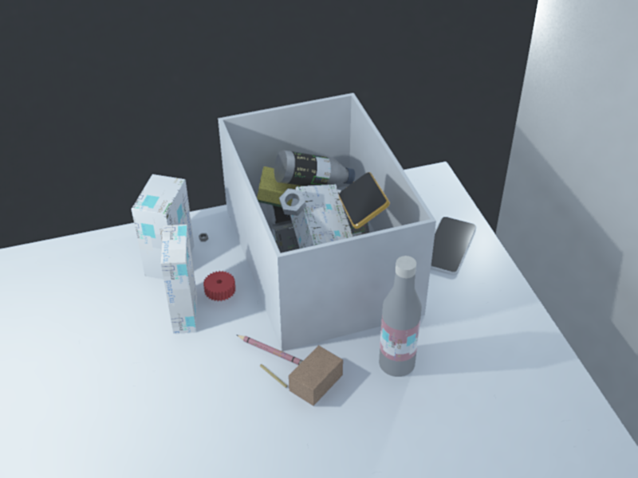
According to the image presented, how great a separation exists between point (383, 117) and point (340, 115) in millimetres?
1842

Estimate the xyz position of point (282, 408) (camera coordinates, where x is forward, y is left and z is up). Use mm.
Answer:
(1374, 57, -267)

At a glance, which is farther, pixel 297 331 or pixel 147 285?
pixel 147 285

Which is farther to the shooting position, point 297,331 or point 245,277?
point 245,277

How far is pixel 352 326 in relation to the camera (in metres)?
1.474

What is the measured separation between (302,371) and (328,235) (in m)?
0.234

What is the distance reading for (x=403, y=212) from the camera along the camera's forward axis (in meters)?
1.486

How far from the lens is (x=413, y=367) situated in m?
1.425

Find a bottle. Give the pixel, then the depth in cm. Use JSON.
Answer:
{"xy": [310, 170], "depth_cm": 156.9}

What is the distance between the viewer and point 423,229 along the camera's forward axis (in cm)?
137.1

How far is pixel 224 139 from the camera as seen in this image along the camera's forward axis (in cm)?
155.4

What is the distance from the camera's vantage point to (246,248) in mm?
1592

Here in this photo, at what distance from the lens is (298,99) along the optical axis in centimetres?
355.3

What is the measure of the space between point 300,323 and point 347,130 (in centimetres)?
43.8

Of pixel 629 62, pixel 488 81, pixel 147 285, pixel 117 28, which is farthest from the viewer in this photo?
pixel 117 28

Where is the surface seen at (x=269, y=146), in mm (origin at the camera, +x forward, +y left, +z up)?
(1643, 94, 175)

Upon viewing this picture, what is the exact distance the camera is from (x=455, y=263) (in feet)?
5.250

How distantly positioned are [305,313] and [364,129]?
38.3 centimetres
